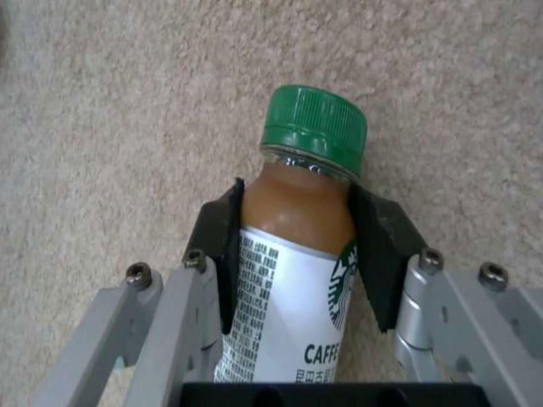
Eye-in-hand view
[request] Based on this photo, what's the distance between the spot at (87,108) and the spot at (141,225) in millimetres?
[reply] 87 mm
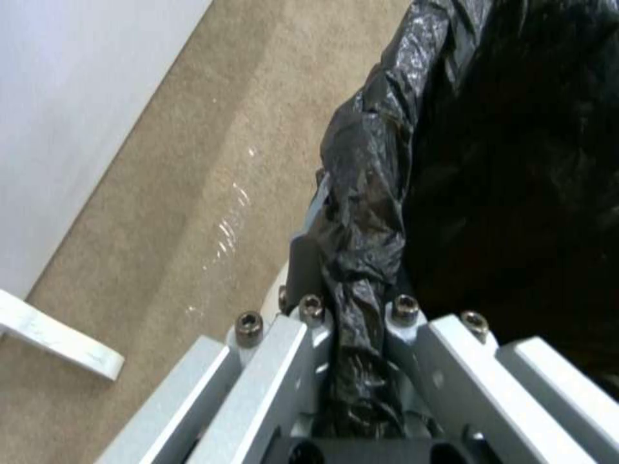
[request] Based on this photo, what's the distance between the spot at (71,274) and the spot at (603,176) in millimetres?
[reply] 581 mm
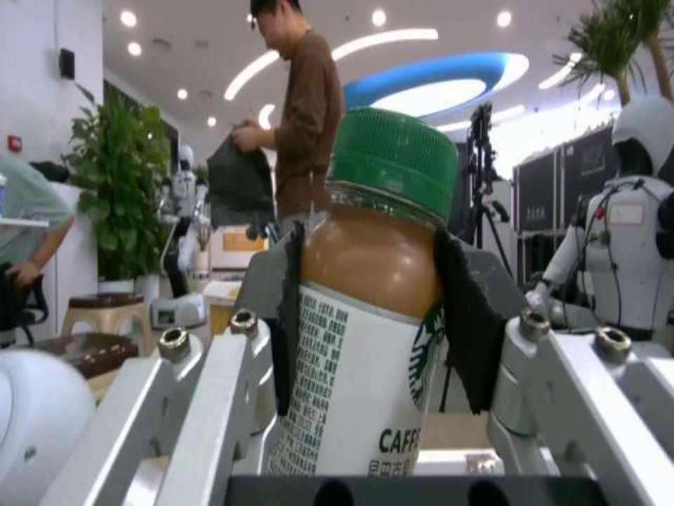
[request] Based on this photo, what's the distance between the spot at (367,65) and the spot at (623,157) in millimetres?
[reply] 3267 mm
